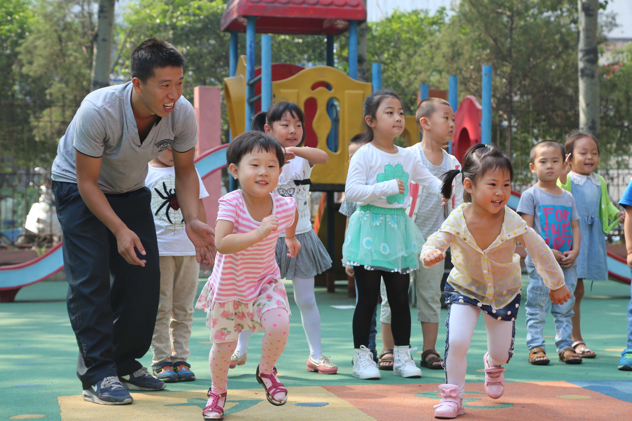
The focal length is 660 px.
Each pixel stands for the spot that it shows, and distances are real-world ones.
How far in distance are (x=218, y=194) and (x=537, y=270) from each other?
25.5ft

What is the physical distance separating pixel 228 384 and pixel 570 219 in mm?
2515

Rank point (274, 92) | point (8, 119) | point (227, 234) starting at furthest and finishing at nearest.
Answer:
point (8, 119) > point (274, 92) > point (227, 234)

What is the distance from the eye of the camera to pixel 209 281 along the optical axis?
292cm

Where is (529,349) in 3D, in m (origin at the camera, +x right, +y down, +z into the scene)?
(1.40, 0.91, 4.31)

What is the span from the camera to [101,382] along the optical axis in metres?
3.04

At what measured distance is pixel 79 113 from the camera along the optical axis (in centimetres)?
303

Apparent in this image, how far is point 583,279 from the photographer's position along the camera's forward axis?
5.29m

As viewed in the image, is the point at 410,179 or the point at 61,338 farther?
the point at 61,338

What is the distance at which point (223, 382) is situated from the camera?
2807mm

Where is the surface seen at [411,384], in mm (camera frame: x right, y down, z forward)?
(505, 919, 3479)

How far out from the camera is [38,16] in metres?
23.7

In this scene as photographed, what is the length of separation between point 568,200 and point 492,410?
202 cm

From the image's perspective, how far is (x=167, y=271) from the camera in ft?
12.9

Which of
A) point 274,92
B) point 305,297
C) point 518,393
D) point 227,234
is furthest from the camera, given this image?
point 274,92

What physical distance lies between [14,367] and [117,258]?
1.19 metres

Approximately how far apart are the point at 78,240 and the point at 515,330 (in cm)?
223

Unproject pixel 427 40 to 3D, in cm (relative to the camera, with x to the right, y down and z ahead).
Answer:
(408, -622, 2406)

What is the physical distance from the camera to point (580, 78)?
10062mm

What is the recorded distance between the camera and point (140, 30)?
24094 mm

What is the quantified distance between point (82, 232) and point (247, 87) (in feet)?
17.1

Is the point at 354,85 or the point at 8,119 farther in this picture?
the point at 8,119

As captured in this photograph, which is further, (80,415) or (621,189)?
(621,189)
